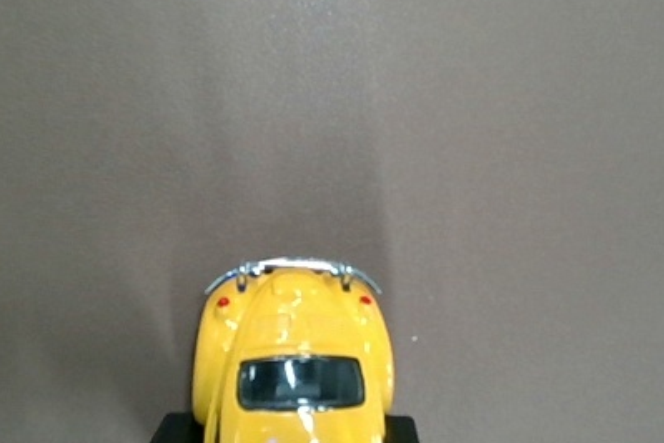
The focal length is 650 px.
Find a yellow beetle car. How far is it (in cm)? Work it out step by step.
Location: (292, 393)
Edge pixels: (205, 435), (383, 437)
Size in pixels = √((383 − 205)² + (437 − 435)²) = 178 px
True size ≈ 3.8 cm
Depth = focal length × true size ÷ size in pixels = 650 × 3.8 ÷ 178 = 13.9 cm
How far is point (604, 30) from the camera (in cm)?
18.4
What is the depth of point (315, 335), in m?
0.142
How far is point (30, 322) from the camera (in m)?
0.157
